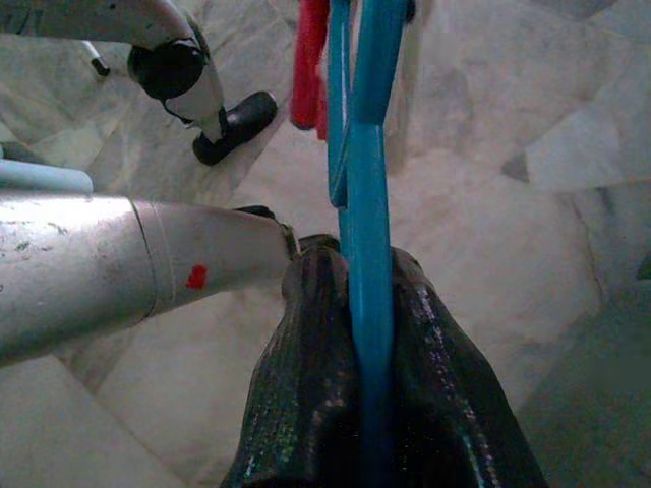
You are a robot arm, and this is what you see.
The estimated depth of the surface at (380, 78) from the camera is 0.073 metres.
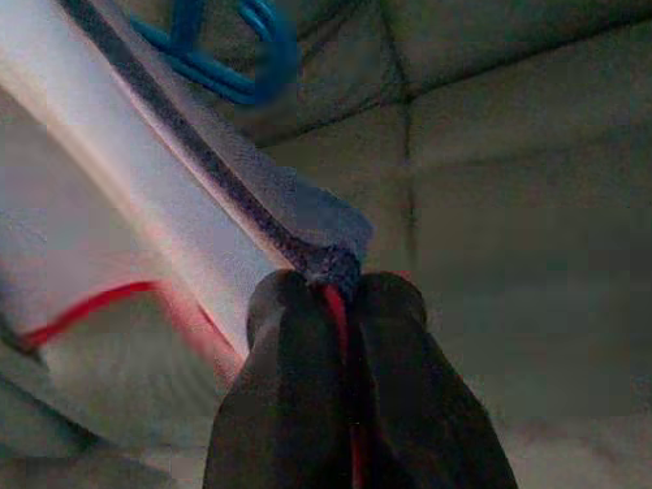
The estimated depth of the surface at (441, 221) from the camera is 0.556 metres.
